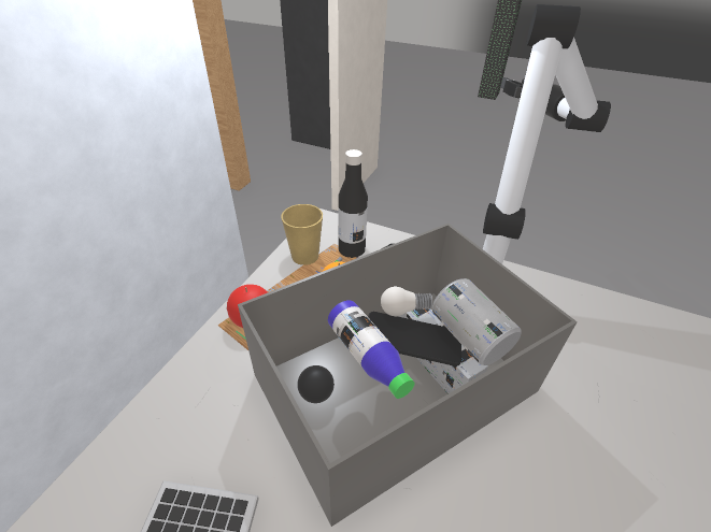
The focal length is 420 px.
How far is the surface at (344, 94) from me, looking through this camera? Measure in cm. Round it. Tell me briefly.
=> Around 191 centimetres.
how far is the bulb near (403, 301) from the cup near (303, 236) in real life
Measure in cm. Round it. Tell me briefly.
=> approx 29 centimetres
How much distance separates the camera from the bulb near (403, 301)? Measure in cm. Round it. Tell me briefly.
=> 63 centimetres or so.
Can you tell me which is farther away, the can near (475, 321) or the bottle near (352, 209)? Answer in a sentence.
=> I'd go with the bottle.
Find the distance between the bottle near (352, 209) and the can near (475, 321). Measure in cm. Round it. Tell me briefly.
=> Roughly 36 centimetres in a straight line.
Not the pixel distance, the real one: how far is the surface at (344, 94) from the surface at (584, 243)? Measure in cm. Round it. Answer in a sentence.
=> It comes to 136 centimetres.
